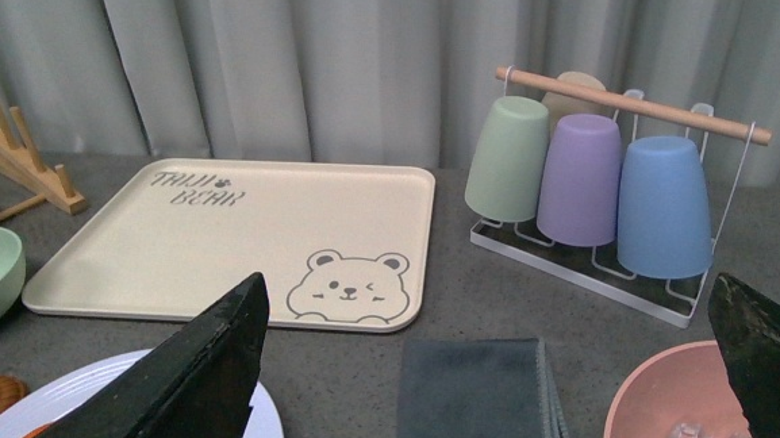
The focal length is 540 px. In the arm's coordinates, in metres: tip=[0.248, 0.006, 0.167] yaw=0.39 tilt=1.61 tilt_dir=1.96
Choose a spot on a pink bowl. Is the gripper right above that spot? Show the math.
Pink bowl: pixel (676, 418)
Going straight down, the gripper lands: below the picture
Offset right in the picture: about 0.151 m
Offset up in the picture: about 0.162 m
Picture right, in the arm's axes = (cos(yaw), sin(yaw)) = (cos(0.39), sin(0.39)) = (0.925, 0.380)
Picture up, in the arm's axes = (-sin(yaw), cos(yaw)) = (-0.380, 0.925)
Move = offset right * picture right + offset up * picture up = 0.151 * (0.925, 0.380) + 0.162 * (-0.380, 0.925) = (0.078, 0.207) m
New position = tip + move = (0.248, 0.006) + (0.078, 0.207) = (0.326, 0.213) m
Length of the move = sqrt(0.078^2 + 0.207^2) = 0.221 m
Lined up (within 0.02 m)? 0.221 >= 0.02, so no
